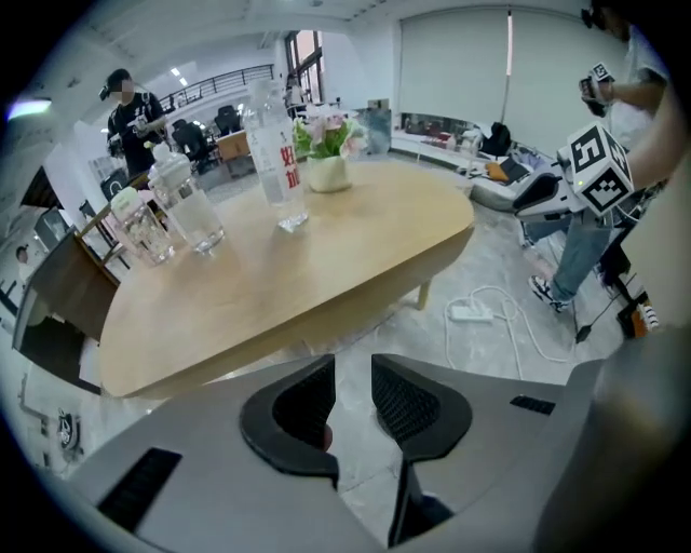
1. Could you estimate how far the point at (402, 225) is from the camera? Reply in plain English.
I'd say 25.9 centimeters.
2. What's the distance to the flower pot located at (328, 161) from the camera position? Reply in plain English.
Looks like 30.6 centimeters.
3. Roughly how far is the coffee table located at (293, 281) from the flower pot located at (328, 161) in the actual scene? Reply in plain English.
Somewhere around 27.6 centimeters.
4. What's the distance from my viewpoint to the coffee table located at (293, 281)? Reply in plain English.
Its depth is about 19.6 centimeters.
5. how far behind the point at (346, 260), depth-wise, is the point at (434, 165)? Reply in plain English.
It's 194.9 centimeters deeper.
6. Is the point at (298, 237) less than 63 centimeters out from the lens? Yes or no?
yes
7. What depth would a depth sensor at the camera report for the point at (450, 344)? Reply in plain English.
Its depth is about 54.0 centimeters.
8. quick q: the point at (491, 321) farther from cam than the point at (436, 217)? Yes or no?
yes
